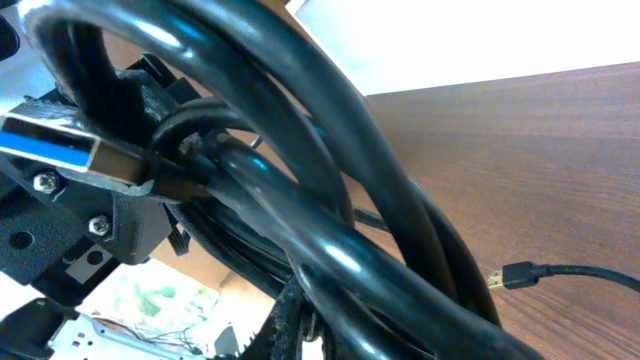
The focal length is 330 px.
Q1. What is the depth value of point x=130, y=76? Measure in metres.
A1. Roughly 0.084 m from the viewpoint.

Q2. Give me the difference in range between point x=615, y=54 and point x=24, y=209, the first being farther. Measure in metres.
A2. Around 0.384 m, I think.

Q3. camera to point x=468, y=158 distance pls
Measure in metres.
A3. Looks like 0.609 m.

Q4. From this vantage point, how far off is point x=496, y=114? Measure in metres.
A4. That's 0.627 m.

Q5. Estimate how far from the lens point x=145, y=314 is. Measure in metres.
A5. Depth: 2.469 m.

